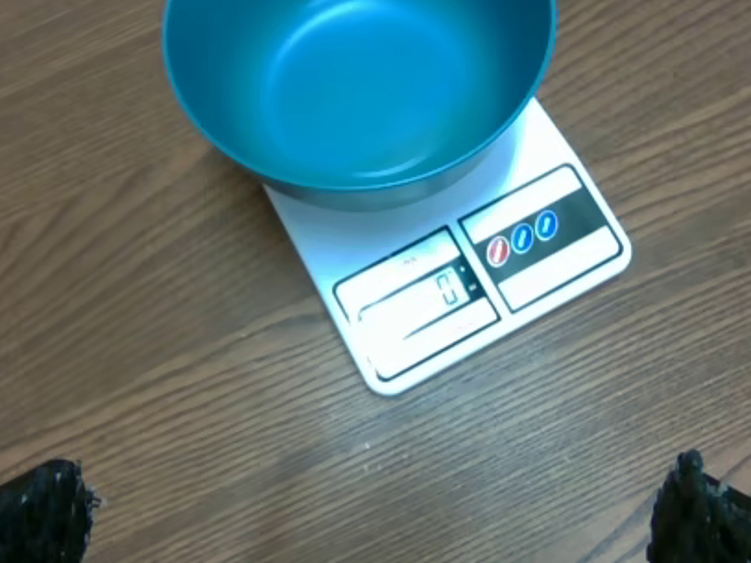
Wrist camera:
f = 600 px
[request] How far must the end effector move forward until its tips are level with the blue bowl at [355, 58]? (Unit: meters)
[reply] 0.267 meters.
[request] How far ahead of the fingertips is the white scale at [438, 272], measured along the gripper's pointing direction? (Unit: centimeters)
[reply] 20.5 centimeters.
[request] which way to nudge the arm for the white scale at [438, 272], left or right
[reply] Right.
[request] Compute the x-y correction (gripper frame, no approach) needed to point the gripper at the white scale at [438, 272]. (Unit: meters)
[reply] Right: 0.029 meters / down: 0.056 meters.
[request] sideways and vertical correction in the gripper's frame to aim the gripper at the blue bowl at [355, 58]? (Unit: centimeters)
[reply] Left: 1.3 centimeters / up: 4.0 centimeters.
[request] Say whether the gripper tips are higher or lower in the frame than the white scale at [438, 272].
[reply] Lower.
